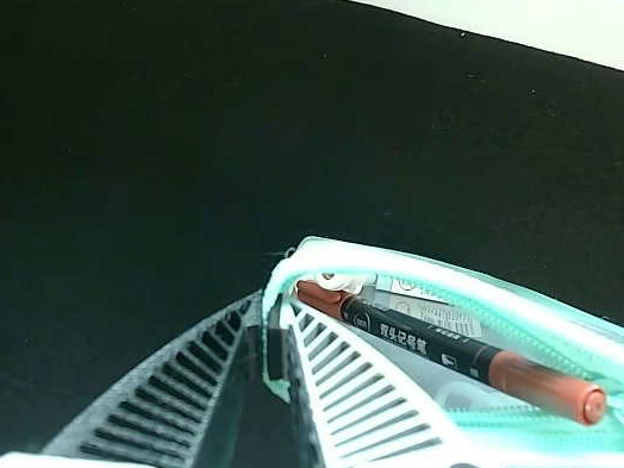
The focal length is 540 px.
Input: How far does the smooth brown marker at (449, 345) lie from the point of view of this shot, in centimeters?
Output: 15 cm
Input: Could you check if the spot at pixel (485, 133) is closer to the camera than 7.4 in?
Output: no
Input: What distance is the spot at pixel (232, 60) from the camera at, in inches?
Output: 11 in
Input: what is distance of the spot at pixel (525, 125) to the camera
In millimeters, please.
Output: 289 mm
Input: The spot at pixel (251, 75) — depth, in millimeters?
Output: 282 mm
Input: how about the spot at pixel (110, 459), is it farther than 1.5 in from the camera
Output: yes
